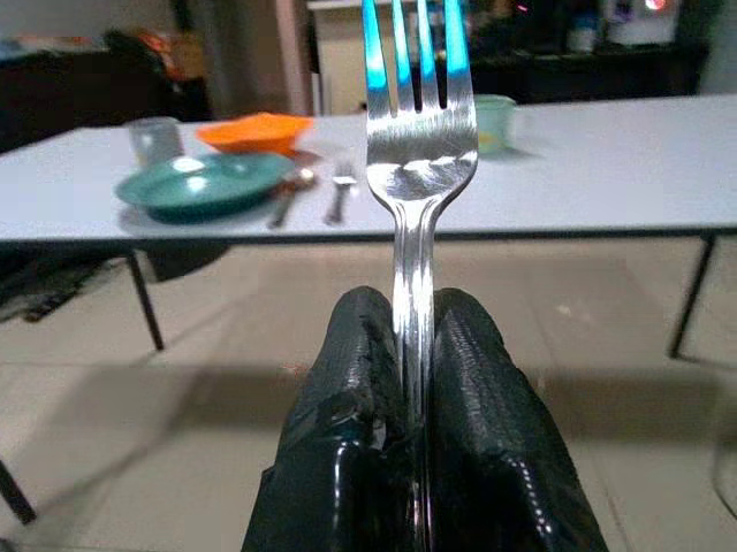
camera proximity pixel (142, 487) vs pixel (453, 354): pixel (453, 354)
nearer item, pixel (257, 214) vs pixel (466, 399): pixel (466, 399)
sensor-to-pixel (438, 383) distance: 71mm
nearest to cam (pixel (232, 183)|pixel (690, 477)): pixel (232, 183)
pixel (690, 477) / pixel (466, 399) distance: 1118mm
true distance pixel (142, 487) to pixel (438, 383): 1090mm
